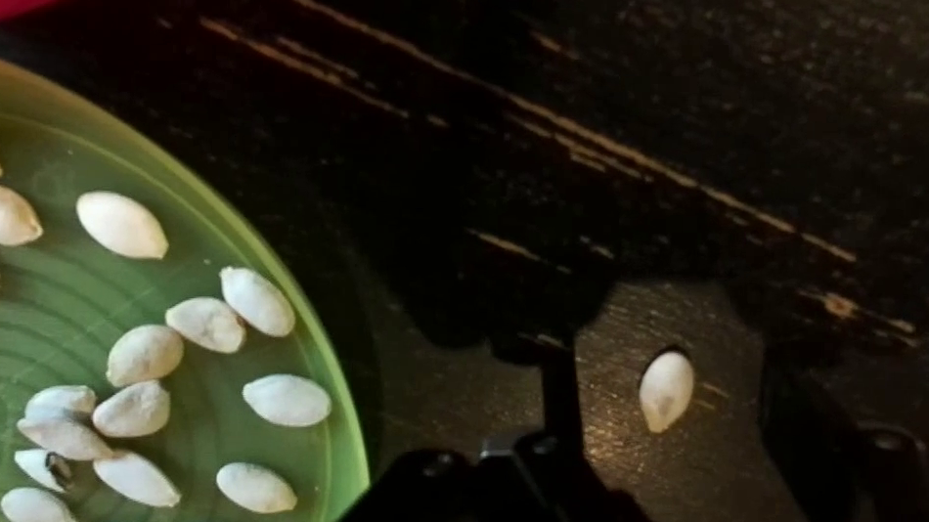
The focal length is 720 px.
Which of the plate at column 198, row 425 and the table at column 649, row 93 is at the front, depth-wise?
table
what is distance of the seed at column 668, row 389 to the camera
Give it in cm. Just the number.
17.2
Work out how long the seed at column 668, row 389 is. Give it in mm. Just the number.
22
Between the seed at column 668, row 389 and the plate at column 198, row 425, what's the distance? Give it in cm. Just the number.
11.4
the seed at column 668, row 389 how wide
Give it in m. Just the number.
0.013
